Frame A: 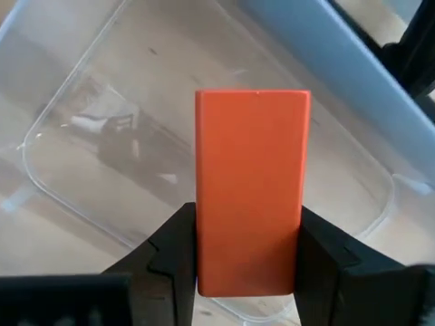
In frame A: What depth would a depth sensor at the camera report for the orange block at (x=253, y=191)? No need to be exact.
8 centimeters

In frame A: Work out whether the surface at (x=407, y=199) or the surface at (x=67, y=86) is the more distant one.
The surface at (x=407, y=199)

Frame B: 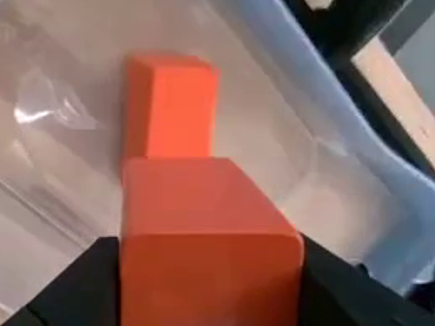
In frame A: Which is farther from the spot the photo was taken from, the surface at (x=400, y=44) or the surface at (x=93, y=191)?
The surface at (x=93, y=191)

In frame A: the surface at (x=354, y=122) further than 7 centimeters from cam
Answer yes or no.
Yes

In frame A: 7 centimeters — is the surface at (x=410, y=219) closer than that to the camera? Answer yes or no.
No

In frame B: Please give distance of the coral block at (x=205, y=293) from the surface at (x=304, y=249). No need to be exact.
2 centimeters

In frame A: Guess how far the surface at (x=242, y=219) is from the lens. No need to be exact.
8 centimeters

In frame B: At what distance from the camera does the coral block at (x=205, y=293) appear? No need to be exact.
9 centimeters

